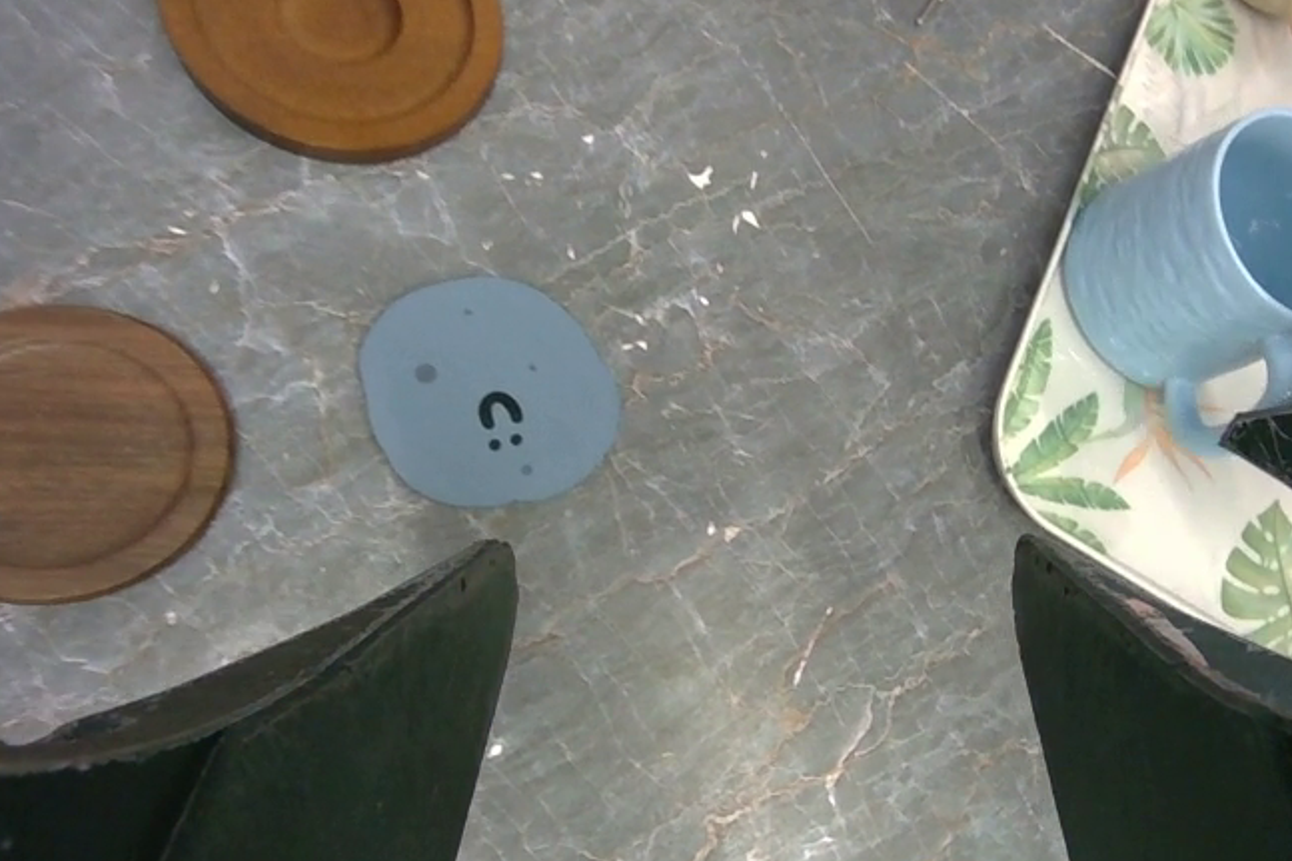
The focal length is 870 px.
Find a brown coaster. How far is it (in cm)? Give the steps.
Pixel: (70, 426)
Edges: (71, 306), (71, 600)
Span in pixels = 600 - 306 = 294 px
Physical span ~ 8.8 cm
Depth = focal length * physical span / span in pixels = 870 * 8.8 / 294 = 26.0 cm
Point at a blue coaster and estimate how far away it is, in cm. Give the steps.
Pixel: (490, 382)
Edges: (371, 417), (605, 366)
Span in pixels = sqrt((605 - 371)**2 + (417 - 366)**2) = 239 px
Physical span ~ 8.1 cm
Depth = focal length * physical span / span in pixels = 870 * 8.1 / 239 = 29.5 cm
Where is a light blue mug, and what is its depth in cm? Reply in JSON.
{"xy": [1225, 256], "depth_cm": 31.7}
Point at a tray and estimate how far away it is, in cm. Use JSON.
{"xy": [1189, 522], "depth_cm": 39.9}
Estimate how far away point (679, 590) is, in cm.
31.6
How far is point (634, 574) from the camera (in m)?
0.312
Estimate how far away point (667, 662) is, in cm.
31.0
